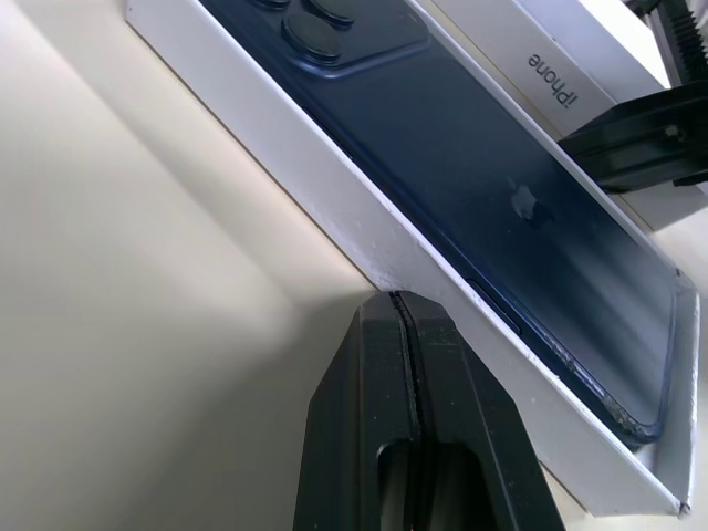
<question>How far into the scene is the white box at pixel (365, 237), counting from the camera? Use centimeters. Tell me briefly.</question>
<answer>It's about 9.8 cm away.</answer>
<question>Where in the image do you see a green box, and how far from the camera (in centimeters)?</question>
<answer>I don't see a green box.</answer>
